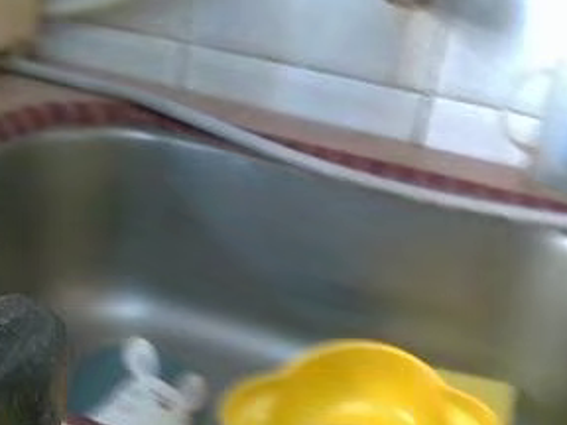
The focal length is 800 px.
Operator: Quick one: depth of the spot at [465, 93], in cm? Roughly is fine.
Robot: Roughly 58 centimetres.
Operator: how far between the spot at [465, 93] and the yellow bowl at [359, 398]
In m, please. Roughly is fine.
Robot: Roughly 0.24 metres.
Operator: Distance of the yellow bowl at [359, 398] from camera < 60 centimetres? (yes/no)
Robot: Yes.
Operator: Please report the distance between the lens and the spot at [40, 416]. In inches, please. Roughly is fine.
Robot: Roughly 3 inches.
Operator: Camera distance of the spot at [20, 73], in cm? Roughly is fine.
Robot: Roughly 60 centimetres.
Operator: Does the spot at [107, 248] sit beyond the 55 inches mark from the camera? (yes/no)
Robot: No.
